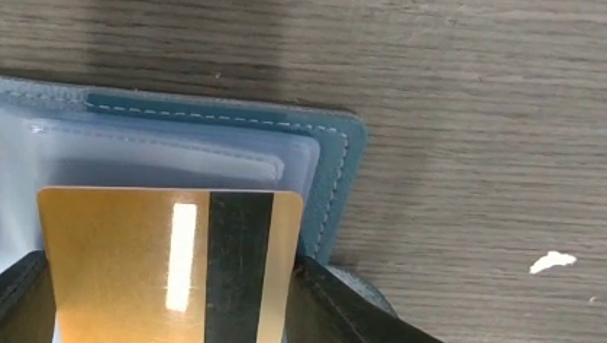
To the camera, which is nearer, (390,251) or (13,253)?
(13,253)

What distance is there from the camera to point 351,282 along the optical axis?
0.156 metres

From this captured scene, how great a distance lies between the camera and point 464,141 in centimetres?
14.3

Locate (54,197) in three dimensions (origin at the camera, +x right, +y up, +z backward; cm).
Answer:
(-5.1, -0.5, -12.1)

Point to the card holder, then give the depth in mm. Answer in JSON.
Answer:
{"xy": [328, 151], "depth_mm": 137}

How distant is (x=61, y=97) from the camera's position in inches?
4.75

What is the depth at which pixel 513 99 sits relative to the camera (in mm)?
139

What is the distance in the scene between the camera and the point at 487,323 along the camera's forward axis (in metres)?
0.179

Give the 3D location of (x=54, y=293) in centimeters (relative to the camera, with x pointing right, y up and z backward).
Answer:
(-5.6, -2.7, -13.3)

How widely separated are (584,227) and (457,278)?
0.102 ft

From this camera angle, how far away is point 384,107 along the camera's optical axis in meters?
0.135

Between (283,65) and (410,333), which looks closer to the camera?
(410,333)

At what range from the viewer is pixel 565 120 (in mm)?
144

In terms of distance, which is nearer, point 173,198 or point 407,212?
point 173,198

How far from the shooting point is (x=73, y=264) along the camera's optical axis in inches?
5.18

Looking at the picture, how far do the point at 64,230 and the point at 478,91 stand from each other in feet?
0.296

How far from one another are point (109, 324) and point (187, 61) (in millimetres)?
66
